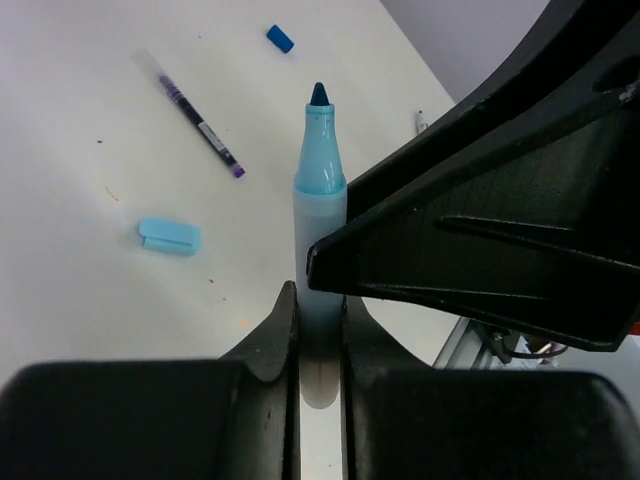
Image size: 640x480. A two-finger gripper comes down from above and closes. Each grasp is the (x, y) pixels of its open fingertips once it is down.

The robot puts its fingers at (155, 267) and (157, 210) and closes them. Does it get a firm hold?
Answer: Yes

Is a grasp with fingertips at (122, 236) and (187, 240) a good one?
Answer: No

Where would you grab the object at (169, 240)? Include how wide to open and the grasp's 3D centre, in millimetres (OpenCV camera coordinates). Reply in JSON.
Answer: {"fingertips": [[164, 265], [169, 215]], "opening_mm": 42, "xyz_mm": [-120, -2, 297]}

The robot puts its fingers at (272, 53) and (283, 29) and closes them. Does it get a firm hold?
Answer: Yes

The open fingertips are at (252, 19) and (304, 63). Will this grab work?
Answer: Yes

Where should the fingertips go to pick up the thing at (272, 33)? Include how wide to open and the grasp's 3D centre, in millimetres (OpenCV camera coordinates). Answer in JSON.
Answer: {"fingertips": [[255, 19], [301, 63]], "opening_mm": 71, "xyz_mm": [-56, -239, 465]}

